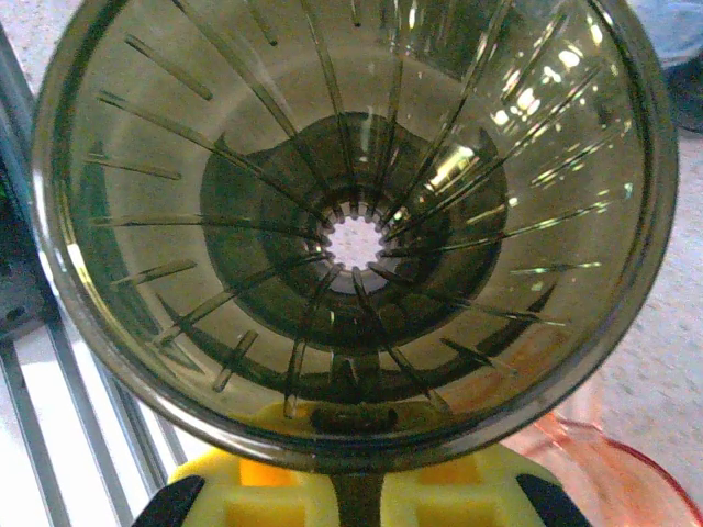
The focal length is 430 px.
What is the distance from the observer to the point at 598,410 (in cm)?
23.3

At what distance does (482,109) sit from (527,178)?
0.021m

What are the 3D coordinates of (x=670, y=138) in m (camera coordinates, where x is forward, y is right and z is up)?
(0.068, 0.051, 0.021)

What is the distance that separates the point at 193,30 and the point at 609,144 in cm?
8.8

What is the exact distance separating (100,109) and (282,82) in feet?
0.166

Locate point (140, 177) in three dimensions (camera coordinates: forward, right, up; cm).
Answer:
(9.5, -4.8, 2.0)

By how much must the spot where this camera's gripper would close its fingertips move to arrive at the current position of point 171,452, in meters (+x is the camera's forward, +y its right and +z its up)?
(0.139, -0.100, -0.066)

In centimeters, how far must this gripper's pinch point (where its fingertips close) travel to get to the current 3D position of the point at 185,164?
7.7

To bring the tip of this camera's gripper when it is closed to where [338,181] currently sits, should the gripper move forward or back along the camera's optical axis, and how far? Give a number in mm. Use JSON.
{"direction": "forward", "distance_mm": 55}

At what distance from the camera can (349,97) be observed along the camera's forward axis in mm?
126

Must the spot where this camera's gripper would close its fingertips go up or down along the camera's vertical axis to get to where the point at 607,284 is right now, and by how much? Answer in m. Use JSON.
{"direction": "up", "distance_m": 0.032}

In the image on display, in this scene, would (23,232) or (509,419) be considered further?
(23,232)

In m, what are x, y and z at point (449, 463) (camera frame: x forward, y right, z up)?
(0.068, 0.015, -0.031)

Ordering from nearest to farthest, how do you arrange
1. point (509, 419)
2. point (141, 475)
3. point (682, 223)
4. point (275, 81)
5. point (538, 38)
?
1. point (509, 419)
2. point (538, 38)
3. point (275, 81)
4. point (141, 475)
5. point (682, 223)

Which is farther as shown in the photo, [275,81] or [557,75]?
[275,81]

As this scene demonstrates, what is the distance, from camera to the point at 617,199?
0.075 m

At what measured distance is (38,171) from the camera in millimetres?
68

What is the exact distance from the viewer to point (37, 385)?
0.247 metres

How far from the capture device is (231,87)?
0.110 meters

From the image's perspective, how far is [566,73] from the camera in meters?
0.083

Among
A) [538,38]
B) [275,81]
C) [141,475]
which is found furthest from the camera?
[141,475]

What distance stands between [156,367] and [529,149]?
88mm

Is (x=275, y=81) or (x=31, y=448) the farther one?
(x=31, y=448)

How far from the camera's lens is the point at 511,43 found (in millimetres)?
89

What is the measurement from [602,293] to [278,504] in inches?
2.33

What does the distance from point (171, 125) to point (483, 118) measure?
2.98 inches

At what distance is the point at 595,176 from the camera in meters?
0.081
